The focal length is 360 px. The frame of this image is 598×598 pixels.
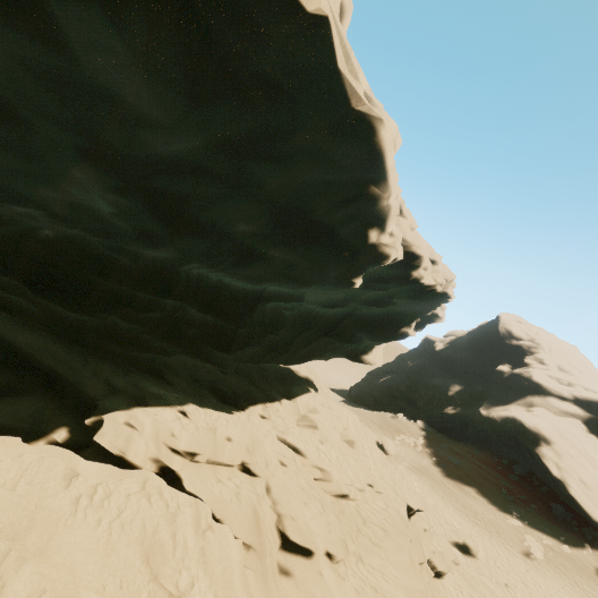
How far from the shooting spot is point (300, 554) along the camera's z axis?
25.9ft

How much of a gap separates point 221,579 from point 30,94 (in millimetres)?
6534

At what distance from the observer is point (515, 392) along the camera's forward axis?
42.3 metres

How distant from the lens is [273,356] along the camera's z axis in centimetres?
1828

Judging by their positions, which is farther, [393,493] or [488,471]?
[488,471]

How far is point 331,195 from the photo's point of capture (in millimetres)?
7139

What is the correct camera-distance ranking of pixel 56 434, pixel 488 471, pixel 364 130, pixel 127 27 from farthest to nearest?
pixel 488 471 → pixel 56 434 → pixel 364 130 → pixel 127 27

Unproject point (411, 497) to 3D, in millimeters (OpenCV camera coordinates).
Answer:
(4508, 7936, 13780)

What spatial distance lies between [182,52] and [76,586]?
17.9 ft

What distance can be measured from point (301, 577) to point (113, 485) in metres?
4.91

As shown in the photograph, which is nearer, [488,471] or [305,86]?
[305,86]

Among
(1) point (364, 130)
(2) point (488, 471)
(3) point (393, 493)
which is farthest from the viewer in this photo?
(2) point (488, 471)

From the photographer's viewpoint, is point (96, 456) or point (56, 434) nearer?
point (96, 456)

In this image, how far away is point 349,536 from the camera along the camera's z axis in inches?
360

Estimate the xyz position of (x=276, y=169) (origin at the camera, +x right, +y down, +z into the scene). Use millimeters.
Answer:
(-356, -2167, 6288)

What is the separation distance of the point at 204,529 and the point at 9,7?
6.37 m

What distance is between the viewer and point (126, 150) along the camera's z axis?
5.64 m

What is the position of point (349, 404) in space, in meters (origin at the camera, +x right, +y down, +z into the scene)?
(7.16, 14.95, 49.75)

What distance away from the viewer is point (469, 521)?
85.5 feet

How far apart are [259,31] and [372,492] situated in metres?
13.2

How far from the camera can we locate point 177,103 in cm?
460

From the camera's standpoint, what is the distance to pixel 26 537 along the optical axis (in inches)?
153

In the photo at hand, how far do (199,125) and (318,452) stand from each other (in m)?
11.6
